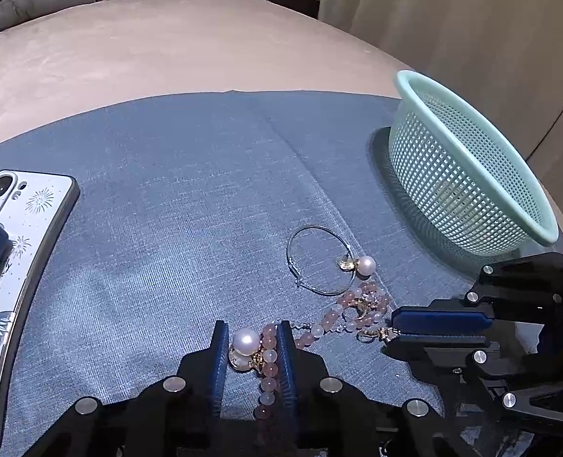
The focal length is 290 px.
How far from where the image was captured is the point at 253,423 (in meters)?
0.099

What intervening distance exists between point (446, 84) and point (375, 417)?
140.1cm

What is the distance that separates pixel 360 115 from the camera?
298 millimetres

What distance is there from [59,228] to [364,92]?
1.258 feet

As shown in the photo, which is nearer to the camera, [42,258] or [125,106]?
[42,258]

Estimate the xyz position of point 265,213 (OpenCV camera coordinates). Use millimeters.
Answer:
(-9, -9, 169)

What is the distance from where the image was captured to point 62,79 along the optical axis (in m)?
0.217

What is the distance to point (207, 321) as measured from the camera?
0.122 m

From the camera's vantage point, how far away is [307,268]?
0.154m

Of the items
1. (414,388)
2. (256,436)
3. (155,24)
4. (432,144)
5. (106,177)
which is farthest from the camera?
(155,24)

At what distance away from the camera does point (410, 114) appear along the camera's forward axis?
0.194m

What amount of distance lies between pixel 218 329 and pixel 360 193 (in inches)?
5.71

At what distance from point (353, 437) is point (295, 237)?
4.68 inches

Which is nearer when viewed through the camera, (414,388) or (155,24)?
(414,388)

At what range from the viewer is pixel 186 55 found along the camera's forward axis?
11.72 inches

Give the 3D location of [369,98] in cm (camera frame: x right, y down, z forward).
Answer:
(12.0, -17.5, 35.0)

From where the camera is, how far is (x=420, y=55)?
1074 millimetres

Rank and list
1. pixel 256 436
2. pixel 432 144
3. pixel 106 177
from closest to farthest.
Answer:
pixel 256 436
pixel 106 177
pixel 432 144

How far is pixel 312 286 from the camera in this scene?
0.148 meters

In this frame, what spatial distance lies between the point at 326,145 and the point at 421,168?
0.264ft

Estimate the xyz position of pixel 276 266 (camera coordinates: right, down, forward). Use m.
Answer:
(-0.003, 0.020, 0.150)

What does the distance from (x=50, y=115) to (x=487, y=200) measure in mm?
340

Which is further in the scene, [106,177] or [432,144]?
[432,144]
